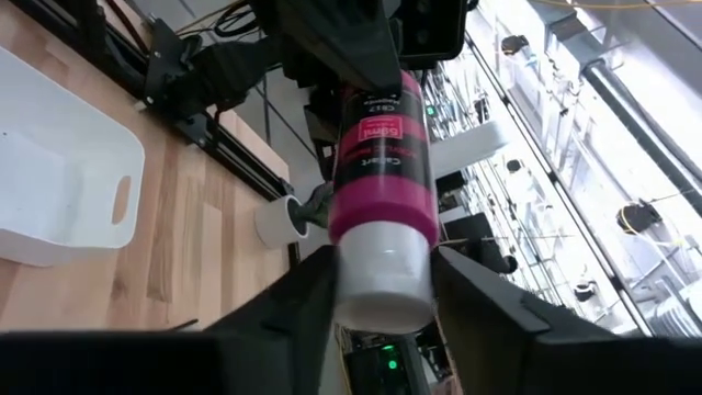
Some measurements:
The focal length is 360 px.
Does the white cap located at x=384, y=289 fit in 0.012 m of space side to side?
No.
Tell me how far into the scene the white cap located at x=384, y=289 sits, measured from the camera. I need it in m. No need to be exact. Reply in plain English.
0.09 m.
